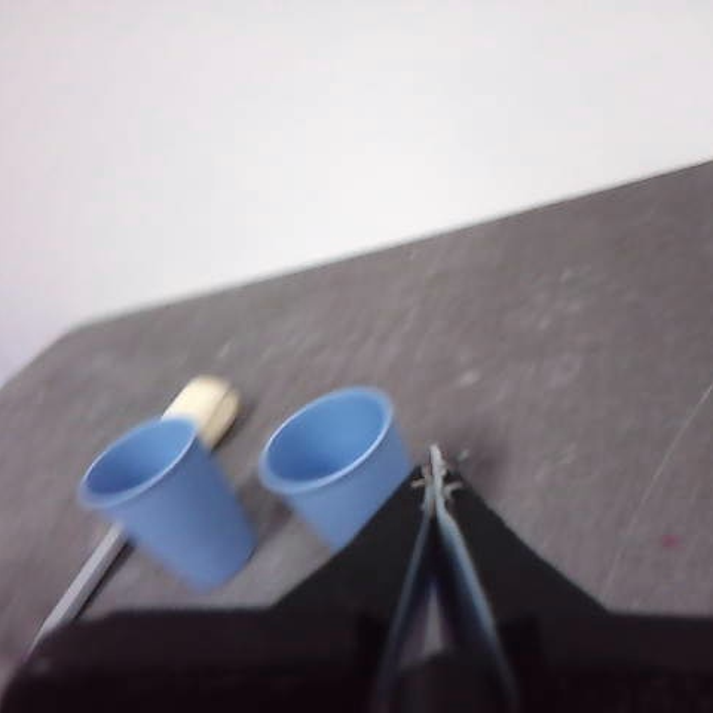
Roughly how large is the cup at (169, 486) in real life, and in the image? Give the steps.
Real span ≈ 12.3 cm
Endpoints: (112, 444), (252, 549)
Span in the image = √((252 - 112)² + (549 - 444)²) = 175 px
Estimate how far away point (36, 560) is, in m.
0.589
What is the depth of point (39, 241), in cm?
100.5
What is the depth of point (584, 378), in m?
0.518
